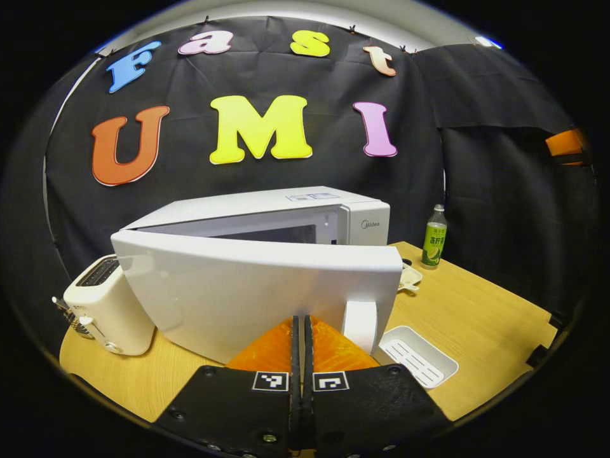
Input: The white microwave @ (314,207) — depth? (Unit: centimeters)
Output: Looking through the camera, the white microwave @ (314,207) is about 28.1 cm away.
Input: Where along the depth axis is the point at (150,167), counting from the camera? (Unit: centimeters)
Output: The distance from the camera to the point at (150,167) is 46.6 cm.
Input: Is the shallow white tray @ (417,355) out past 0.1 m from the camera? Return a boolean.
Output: true
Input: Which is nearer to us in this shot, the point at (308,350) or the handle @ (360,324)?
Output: Depth-wise, of the point at (308,350) and the handle @ (360,324), the nearer is the point at (308,350).
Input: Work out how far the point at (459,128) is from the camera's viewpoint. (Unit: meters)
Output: Measured from the camera, the point at (459,128) is 0.649 m away.
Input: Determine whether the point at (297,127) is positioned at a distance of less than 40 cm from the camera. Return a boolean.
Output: false
